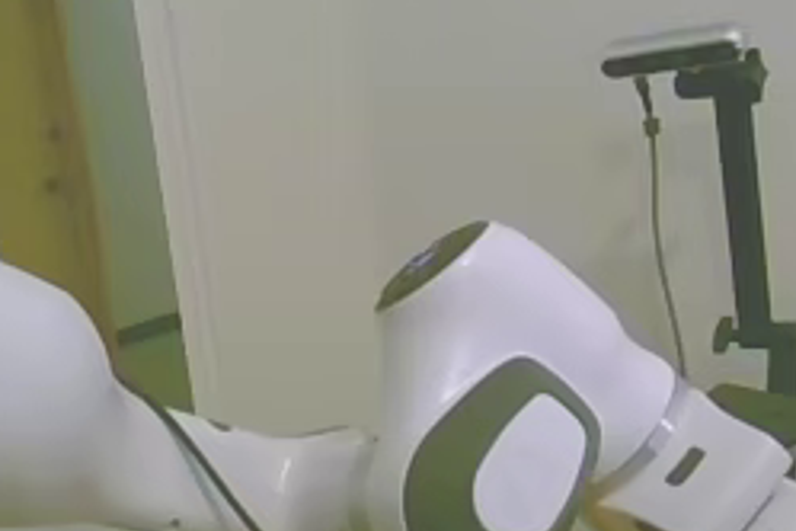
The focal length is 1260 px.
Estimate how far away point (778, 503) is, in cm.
56.4
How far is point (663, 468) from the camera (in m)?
0.591
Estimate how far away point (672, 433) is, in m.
0.595
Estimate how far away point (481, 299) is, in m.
0.570
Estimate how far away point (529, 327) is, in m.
0.574
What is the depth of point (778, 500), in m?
0.565
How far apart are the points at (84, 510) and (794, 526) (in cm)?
31.3
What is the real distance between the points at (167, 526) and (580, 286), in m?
0.227
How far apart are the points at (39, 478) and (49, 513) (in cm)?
2.8
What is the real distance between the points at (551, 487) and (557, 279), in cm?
10.5
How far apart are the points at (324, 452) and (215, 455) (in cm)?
5.7
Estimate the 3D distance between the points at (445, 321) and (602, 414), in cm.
8.8
